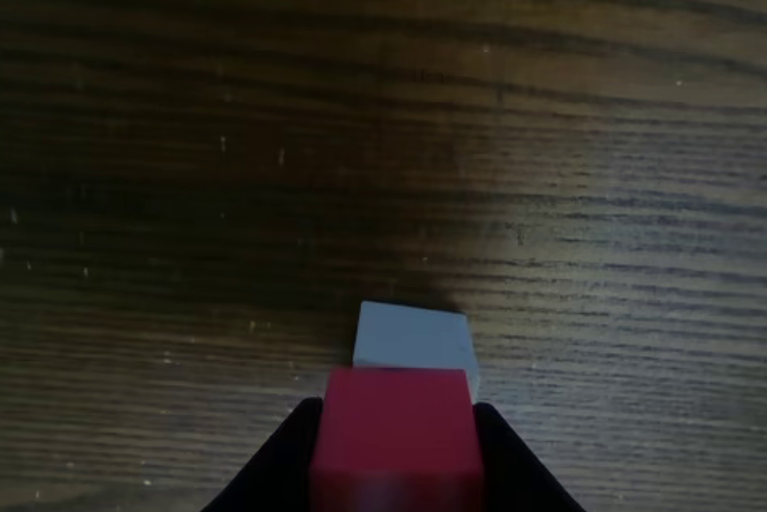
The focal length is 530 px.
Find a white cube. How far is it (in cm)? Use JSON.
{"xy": [415, 339], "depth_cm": 11.5}
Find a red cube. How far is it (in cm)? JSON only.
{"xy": [394, 433], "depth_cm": 8.0}
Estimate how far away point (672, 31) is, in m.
0.108
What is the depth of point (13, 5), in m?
0.108
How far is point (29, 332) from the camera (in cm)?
13.2
